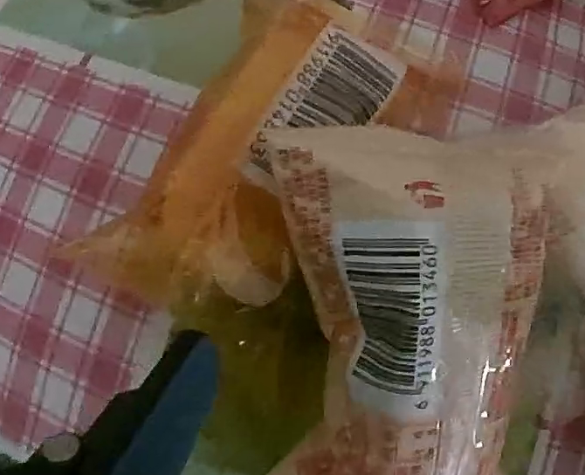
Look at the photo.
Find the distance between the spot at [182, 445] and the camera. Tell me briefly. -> The depth of the spot at [182, 445] is 3.9 inches.
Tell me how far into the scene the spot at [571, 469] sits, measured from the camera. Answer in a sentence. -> The picture puts the spot at [571, 469] at a depth of 5.4 inches.
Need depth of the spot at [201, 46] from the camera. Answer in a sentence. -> In camera coordinates, the spot at [201, 46] has a depth of 6.8 inches.
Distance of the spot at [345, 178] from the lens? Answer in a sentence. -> In camera coordinates, the spot at [345, 178] has a depth of 3.9 inches.
